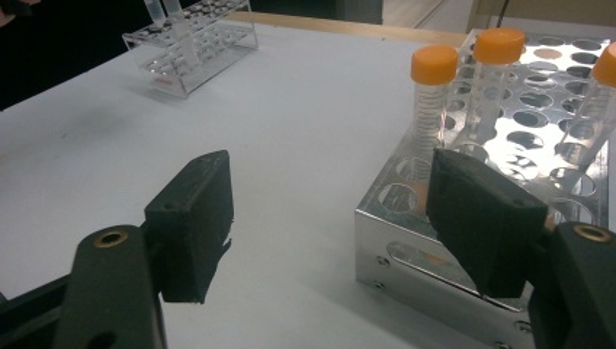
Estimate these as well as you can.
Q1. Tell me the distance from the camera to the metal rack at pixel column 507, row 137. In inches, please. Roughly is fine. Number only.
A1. 7

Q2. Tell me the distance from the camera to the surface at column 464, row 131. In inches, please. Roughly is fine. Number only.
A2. 7

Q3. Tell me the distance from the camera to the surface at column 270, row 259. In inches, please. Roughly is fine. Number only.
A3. 9

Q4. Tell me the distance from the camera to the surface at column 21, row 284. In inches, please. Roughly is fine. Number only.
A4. 9

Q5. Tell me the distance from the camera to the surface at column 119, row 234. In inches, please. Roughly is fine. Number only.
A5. 3

